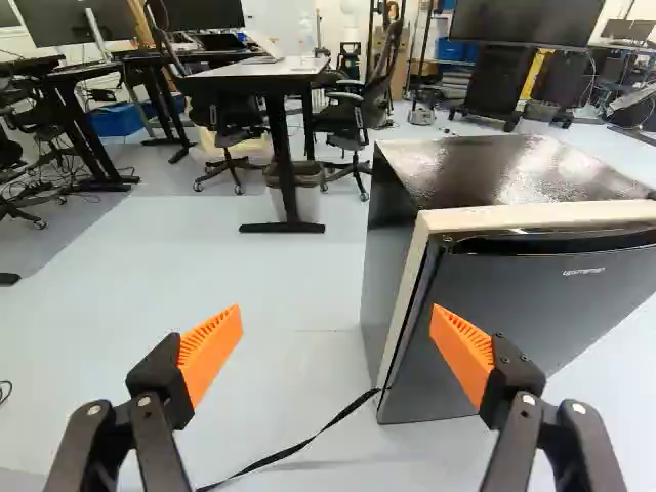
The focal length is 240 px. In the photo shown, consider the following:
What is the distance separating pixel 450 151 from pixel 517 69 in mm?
4032

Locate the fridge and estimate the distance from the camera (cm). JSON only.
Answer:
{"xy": [574, 296], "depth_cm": 40.0}

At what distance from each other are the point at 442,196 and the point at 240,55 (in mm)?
1833

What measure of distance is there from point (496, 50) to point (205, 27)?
356.1 centimetres

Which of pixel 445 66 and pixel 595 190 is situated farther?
pixel 445 66

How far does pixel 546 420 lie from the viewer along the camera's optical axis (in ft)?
0.326

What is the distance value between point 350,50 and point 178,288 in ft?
10.411

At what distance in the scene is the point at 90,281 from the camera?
1.376 m

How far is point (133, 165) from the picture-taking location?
2672 millimetres

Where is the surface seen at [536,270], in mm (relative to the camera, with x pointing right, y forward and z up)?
(281, 344, -20)

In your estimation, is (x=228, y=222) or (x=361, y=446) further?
(x=228, y=222)

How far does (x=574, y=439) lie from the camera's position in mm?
89

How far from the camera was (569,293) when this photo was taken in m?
0.393

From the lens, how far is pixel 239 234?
1.655 meters

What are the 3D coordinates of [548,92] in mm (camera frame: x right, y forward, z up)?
(3105, 3513, 2409)

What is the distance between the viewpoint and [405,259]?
445mm

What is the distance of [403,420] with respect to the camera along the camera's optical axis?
807mm

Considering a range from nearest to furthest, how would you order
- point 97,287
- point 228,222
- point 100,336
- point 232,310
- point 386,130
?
point 232,310 → point 100,336 → point 97,287 → point 228,222 → point 386,130
